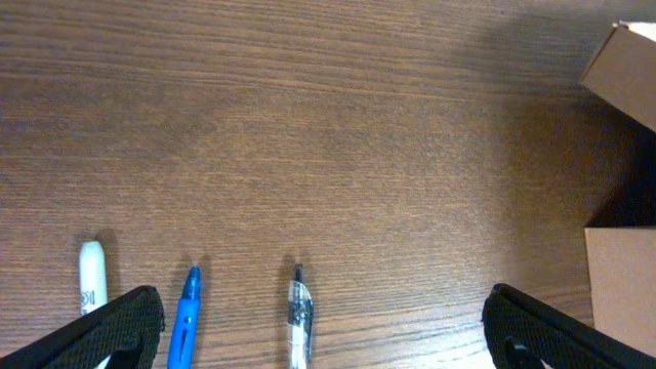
<question>In normalised coordinates running from -1 at the right edge to +1 at the left edge, is the blue pen near (x=182, y=338)'s horizontal coordinate positive or negative? Answer in JSON.</question>
<answer>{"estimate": "positive"}</answer>
<question>Pushing the blue pen near (x=182, y=338) leftward: does that bring it nearer the image centre? Answer in JSON.</question>
<answer>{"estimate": "no"}</answer>
